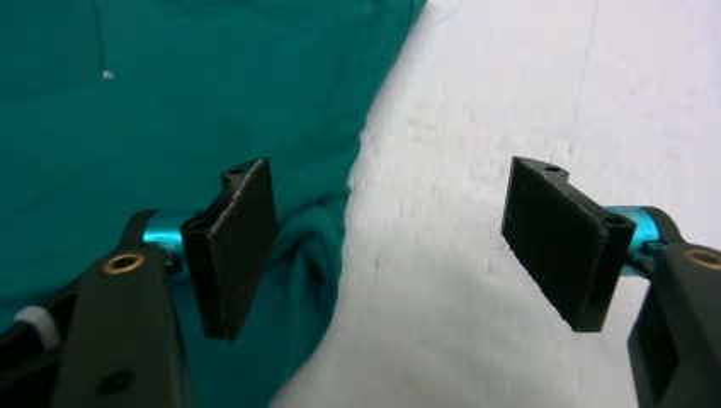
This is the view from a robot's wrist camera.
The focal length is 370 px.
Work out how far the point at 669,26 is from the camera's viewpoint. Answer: 18.4 cm.
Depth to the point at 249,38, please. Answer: 20.8 cm.
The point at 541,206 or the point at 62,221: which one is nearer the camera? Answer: The point at 541,206.
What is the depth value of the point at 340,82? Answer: 17.6 cm.
